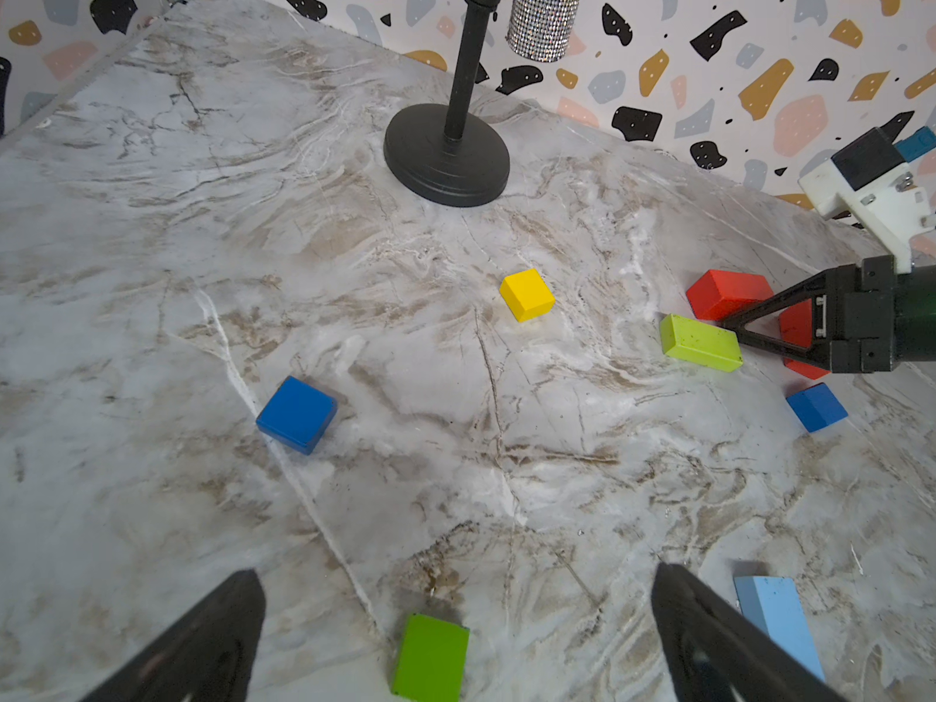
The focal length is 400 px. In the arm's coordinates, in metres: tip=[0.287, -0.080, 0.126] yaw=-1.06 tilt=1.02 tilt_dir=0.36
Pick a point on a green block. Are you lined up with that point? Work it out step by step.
Green block: at (431, 657)
Spot straight below the gripper: (398, 610)
Gap right in the image ~ 0.014 m
Gap up in the image ~ -0.017 m
Image right, in the arm's axes = (cos(yaw), sin(yaw)) = (cos(-1.06), sin(-1.06)) = (0.489, -0.872)
Image up, in the arm's axes = (-sin(yaw), cos(yaw)) = (0.872, 0.489)
Move = gap right * image right + gap up * image up = 0.014 * (0.489, -0.872) + (-0.017) * (0.872, 0.489) = (-0.008, -0.021) m
Target = tip + move = (0.287, -0.080) + (-0.008, -0.021) = (0.279, -0.101) m
Length of the move = sqrt((-0.008)**2 + (-0.021)**2) = 0.022 m
Lined up (within 0.02 m)? 0.022 >= 0.02, so no
